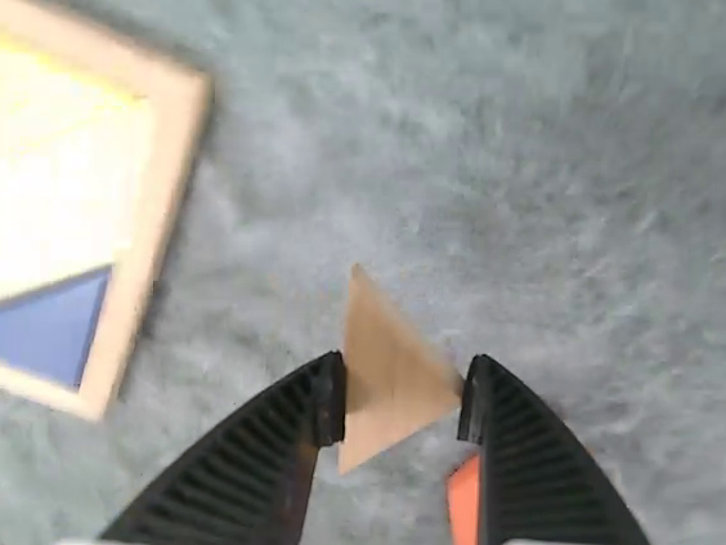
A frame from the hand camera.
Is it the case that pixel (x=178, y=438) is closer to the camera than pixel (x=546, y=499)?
Nope.
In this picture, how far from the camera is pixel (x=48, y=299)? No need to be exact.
181mm.
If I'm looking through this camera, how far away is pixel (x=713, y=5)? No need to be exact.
133mm.
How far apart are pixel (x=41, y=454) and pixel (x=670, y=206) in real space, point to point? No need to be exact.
223mm.
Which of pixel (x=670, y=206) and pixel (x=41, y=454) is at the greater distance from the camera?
Pixel (x=41, y=454).
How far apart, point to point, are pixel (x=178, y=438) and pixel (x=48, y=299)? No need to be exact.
64mm.
